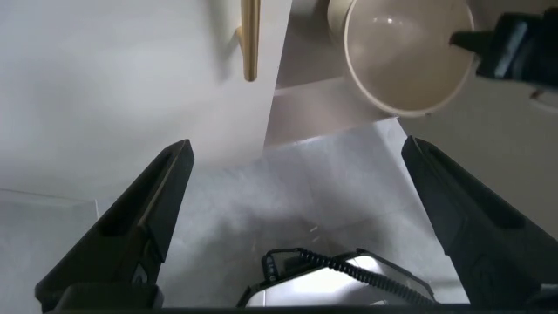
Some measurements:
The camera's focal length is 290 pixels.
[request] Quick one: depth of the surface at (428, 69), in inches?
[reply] 12.5
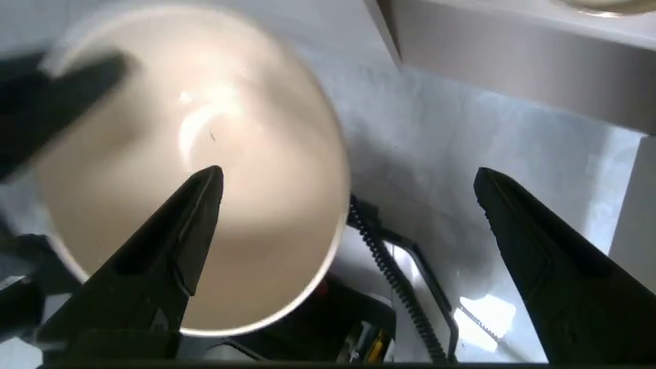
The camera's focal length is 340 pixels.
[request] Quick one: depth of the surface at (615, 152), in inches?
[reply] 24.7
